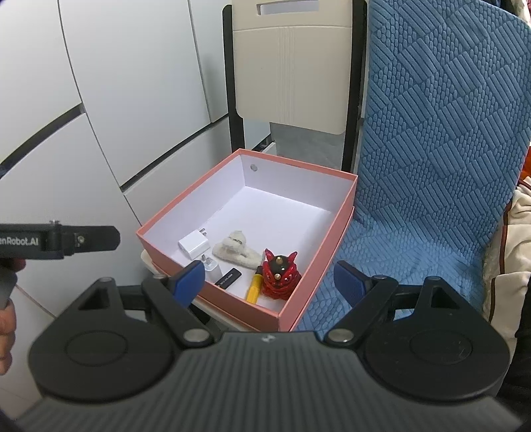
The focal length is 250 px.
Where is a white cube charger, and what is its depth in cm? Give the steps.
Pixel: (194, 246)
Endpoints: (187, 234), (201, 255)
Span in the image = sqrt((201 - 187)^2 + (255 - 234)^2) = 25 px
Actual span: about 5.4 cm
Distance from the camera = focal length * actual span / span in the image = 250 * 5.4 / 25 = 54.0 cm
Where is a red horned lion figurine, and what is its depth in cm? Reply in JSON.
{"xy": [280, 274], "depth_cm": 38.8}
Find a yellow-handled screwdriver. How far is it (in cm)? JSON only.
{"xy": [254, 287], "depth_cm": 43.5}
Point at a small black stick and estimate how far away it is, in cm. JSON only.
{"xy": [228, 276], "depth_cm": 46.5}
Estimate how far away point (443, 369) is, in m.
0.036
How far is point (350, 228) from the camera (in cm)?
53.9
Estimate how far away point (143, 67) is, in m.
0.479
